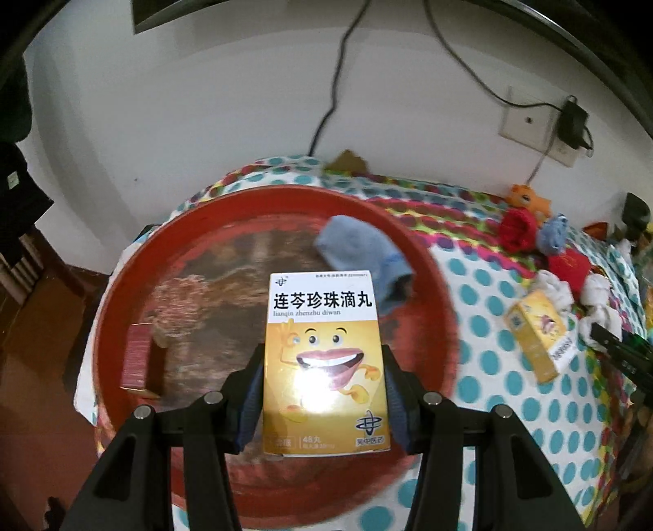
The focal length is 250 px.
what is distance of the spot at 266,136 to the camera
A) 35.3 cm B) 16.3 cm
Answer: A)
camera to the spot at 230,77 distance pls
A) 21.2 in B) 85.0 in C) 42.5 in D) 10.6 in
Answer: D)
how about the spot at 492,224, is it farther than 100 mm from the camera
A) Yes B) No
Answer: A)
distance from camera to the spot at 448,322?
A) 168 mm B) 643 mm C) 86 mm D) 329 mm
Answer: A)
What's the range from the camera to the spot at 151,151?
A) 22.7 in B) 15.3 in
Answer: B)
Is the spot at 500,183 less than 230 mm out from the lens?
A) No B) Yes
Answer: A)
